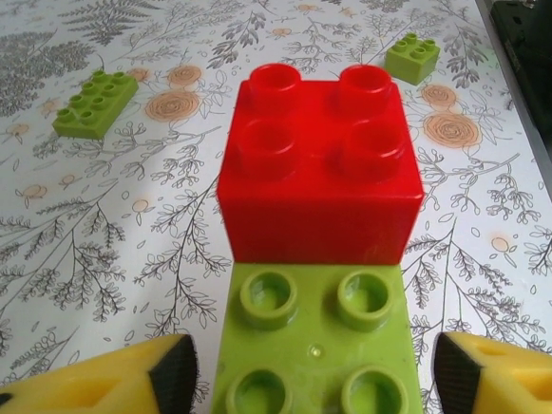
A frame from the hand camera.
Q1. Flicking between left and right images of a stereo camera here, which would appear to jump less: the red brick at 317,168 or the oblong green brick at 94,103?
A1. the oblong green brick

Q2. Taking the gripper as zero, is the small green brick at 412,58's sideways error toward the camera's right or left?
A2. right

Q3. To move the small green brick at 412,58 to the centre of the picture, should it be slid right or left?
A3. left

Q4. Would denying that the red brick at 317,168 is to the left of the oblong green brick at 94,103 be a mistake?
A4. no

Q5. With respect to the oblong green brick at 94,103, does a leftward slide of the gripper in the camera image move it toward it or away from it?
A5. toward it

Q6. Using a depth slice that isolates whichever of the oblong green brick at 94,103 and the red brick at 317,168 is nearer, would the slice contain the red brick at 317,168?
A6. yes

